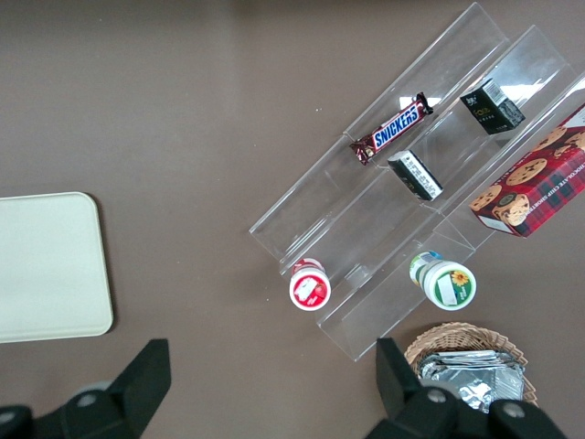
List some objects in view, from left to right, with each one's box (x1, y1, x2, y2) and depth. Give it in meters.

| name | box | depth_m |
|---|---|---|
| white cup with red lid | [290, 258, 331, 311] | 0.432 |
| chocolate candy bar | [350, 92, 433, 165] | 0.526 |
| wicker basket | [405, 323, 537, 405] | 0.626 |
| white cup with green lid | [410, 252, 476, 311] | 0.381 |
| small black box | [460, 79, 526, 134] | 0.457 |

